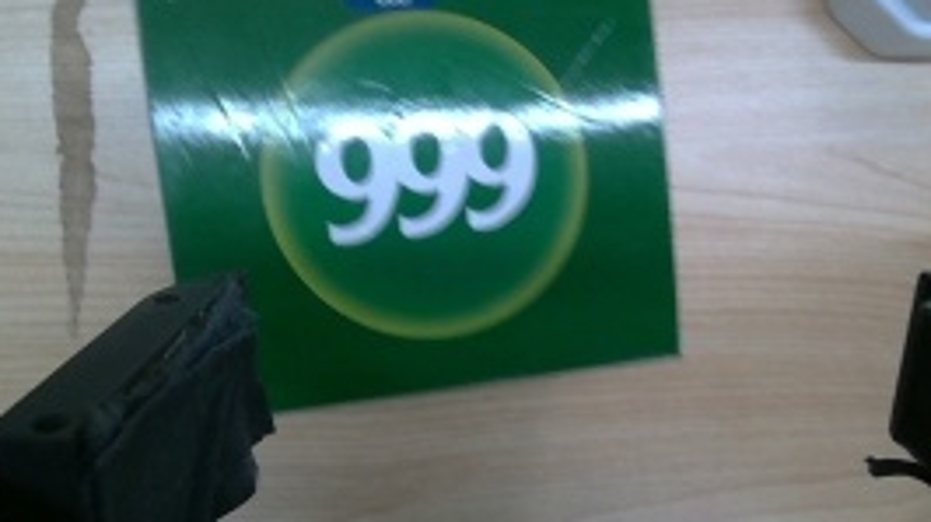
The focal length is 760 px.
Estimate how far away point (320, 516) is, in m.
0.204
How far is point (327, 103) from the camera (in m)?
0.123
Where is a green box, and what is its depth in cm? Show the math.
Pixel: (404, 89)
Edge pixels: (163, 189), (661, 137)
Size in pixels = √((661 − 163)² + (189 − 137)²) = 501 px
Physical size ≈ 8.3 cm
Depth = focal length × physical size / size in pixels = 760 × 8.3 / 501 = 12.6 cm
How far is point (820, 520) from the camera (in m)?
0.228
